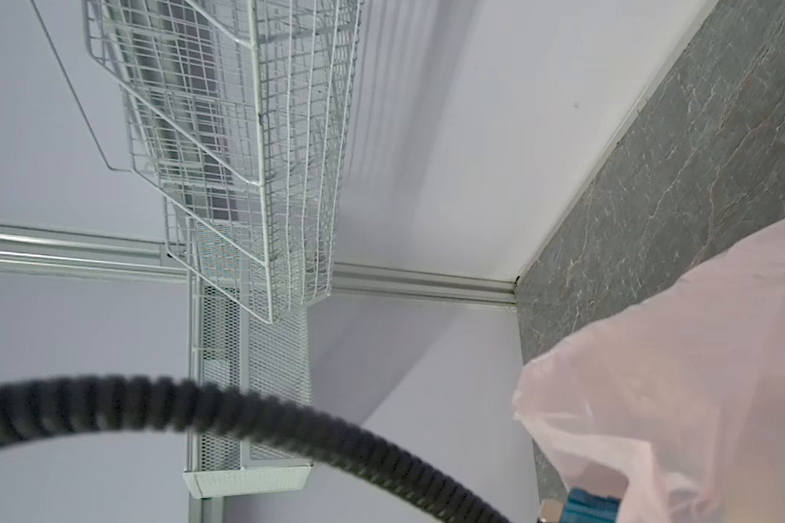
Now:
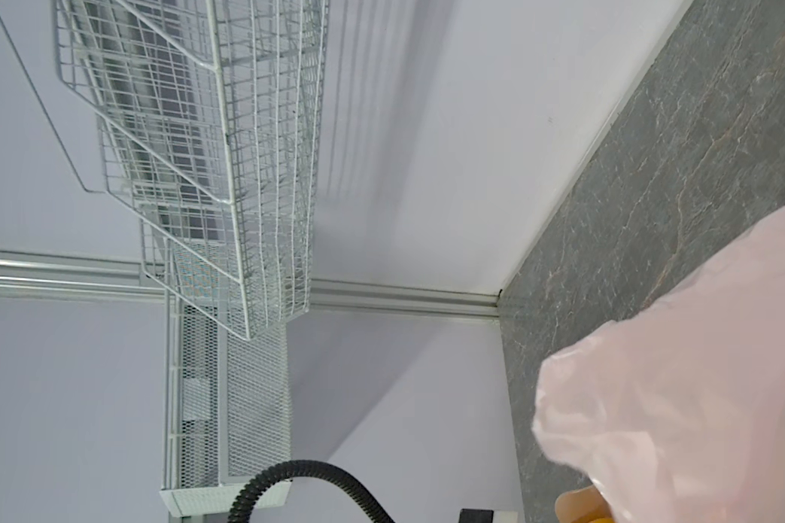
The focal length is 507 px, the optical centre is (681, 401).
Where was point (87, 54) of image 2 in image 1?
[114, 28]
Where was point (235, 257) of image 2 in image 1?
[262, 239]
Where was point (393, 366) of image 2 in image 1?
[410, 352]
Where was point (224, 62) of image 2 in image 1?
[261, 38]
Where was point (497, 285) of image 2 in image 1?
[515, 272]
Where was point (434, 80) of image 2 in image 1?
[461, 62]
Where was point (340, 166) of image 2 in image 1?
[363, 148]
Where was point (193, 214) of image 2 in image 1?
[217, 195]
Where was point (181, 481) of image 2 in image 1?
[203, 464]
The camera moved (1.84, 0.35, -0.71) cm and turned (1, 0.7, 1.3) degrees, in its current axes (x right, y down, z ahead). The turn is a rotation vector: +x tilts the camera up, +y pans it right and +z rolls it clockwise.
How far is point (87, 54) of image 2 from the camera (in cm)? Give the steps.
In image 1: (114, 28)
Lens distortion: small, but non-square pixels can throw off triangulation
Depth by eye ≈ 38.1 cm
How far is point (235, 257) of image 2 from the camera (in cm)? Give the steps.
In image 1: (262, 239)
Lens distortion: small, but non-square pixels can throw off triangulation
Depth by eye ≈ 42.5 cm
